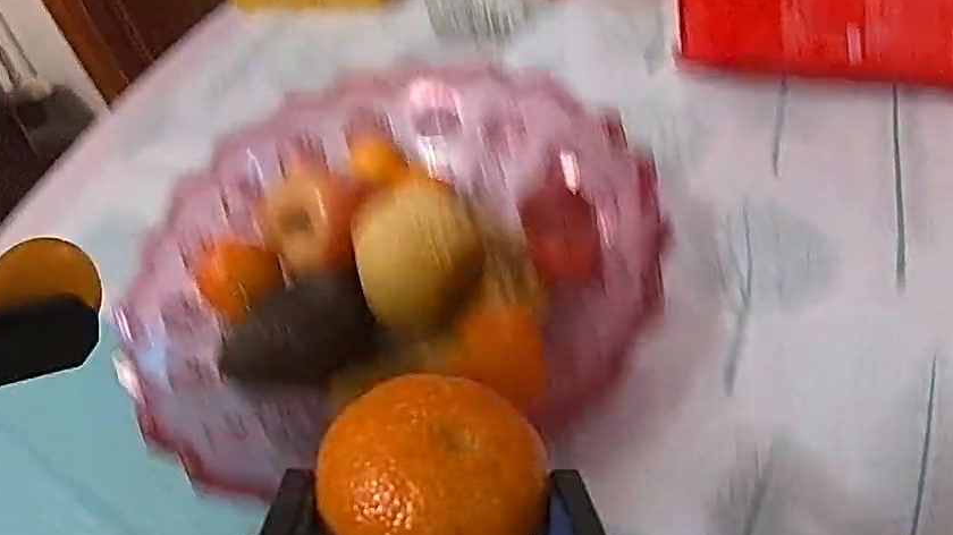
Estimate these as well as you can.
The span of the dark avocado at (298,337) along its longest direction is 3.0 inches.
